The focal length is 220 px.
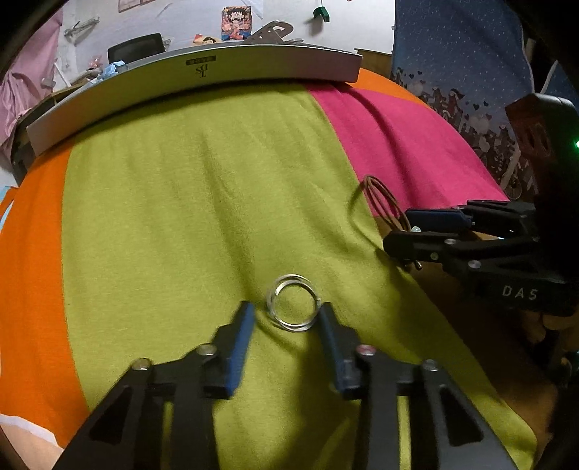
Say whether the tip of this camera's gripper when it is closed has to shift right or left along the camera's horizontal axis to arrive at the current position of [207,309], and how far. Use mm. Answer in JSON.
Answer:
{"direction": "left", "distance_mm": 38}

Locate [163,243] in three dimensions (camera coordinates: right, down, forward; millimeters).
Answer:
(-65, -5, 105)

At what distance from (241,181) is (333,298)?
3.49 inches

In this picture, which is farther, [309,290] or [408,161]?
[408,161]

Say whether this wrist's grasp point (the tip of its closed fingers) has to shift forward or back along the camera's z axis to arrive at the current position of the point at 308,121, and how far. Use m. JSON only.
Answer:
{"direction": "forward", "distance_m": 0.025}

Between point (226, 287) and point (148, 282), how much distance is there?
0.041 meters

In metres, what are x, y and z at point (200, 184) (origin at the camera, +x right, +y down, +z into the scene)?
(-0.051, -0.040, 0.122)

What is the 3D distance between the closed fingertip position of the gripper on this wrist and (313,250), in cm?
3.9

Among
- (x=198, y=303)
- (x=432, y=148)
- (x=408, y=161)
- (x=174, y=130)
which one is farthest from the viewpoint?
(x=432, y=148)

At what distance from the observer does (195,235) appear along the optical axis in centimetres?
11.3

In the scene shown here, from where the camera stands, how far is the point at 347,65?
161 millimetres

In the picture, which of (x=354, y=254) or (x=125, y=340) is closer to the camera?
(x=125, y=340)

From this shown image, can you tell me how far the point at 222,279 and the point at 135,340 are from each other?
56 millimetres

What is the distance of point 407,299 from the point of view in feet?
0.415

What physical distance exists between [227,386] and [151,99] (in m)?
0.209

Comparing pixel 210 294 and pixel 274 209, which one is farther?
pixel 274 209

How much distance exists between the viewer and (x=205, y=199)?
121 millimetres

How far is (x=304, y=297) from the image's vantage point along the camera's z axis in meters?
0.119

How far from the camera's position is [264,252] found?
12.2 cm

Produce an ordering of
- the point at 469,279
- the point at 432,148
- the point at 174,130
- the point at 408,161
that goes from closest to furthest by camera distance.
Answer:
the point at 469,279 → the point at 174,130 → the point at 408,161 → the point at 432,148

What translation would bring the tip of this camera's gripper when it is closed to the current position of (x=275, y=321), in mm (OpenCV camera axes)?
(-5, 1, -20)

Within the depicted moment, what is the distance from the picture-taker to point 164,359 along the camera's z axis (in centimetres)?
8.3

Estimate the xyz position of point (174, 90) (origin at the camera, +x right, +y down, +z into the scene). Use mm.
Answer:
(-91, -132, 129)

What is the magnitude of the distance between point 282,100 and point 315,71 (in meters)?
0.057

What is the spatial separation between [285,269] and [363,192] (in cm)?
8.5

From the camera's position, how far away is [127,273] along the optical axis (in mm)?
93

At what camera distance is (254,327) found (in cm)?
10.5
